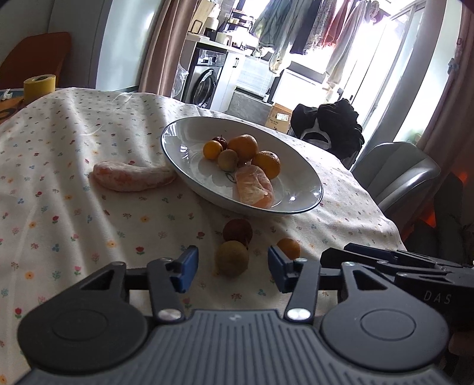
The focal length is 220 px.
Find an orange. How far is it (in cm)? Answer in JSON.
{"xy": [267, 160], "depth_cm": 27.3}
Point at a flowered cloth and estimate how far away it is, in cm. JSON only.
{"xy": [63, 226], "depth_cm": 13.9}
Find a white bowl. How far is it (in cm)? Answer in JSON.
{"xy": [296, 187], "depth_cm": 27.9}
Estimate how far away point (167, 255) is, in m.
0.16
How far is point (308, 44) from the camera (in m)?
1.52
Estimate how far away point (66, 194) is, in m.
0.17
